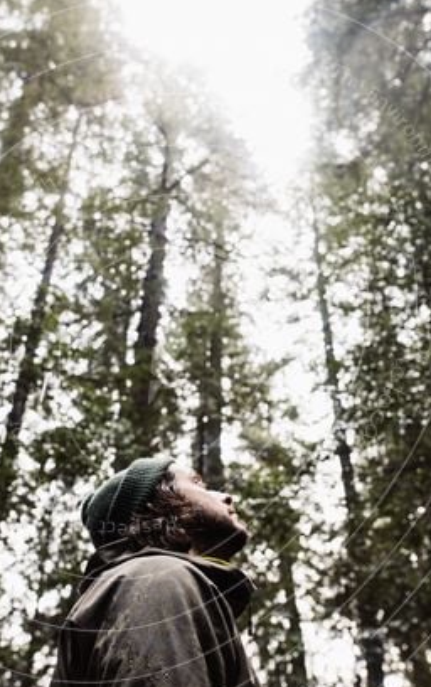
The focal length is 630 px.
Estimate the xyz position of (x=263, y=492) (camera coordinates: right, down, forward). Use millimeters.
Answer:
(379, 1217, 5064)

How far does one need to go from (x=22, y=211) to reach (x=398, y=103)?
359cm

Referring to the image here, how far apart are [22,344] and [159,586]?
4369 millimetres

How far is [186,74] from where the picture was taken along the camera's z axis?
6.92 m

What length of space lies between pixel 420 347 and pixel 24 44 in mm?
4257

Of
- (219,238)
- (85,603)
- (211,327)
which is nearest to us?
(85,603)

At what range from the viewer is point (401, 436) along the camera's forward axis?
17.4ft

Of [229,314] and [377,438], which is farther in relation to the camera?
[229,314]

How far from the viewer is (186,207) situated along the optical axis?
7614 mm

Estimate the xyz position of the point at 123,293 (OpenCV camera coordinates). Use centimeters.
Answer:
(-99, -51, 677)

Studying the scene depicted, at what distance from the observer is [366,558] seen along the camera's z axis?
207 inches

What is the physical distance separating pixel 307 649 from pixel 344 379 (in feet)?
7.15

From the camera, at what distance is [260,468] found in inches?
208

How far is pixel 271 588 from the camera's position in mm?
5149

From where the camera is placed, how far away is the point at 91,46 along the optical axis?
5.92 meters

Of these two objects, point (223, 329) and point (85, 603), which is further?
point (223, 329)

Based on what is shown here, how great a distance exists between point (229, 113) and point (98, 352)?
10.9ft

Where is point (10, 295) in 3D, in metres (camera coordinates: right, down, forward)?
(-1.83, -0.41, 5.57)

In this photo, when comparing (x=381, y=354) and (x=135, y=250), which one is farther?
(x=135, y=250)

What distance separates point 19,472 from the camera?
4974 mm

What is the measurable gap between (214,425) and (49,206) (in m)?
2.54

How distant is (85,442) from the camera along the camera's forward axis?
502 centimetres

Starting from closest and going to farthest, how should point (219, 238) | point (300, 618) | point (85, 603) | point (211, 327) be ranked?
point (85, 603) < point (300, 618) < point (211, 327) < point (219, 238)
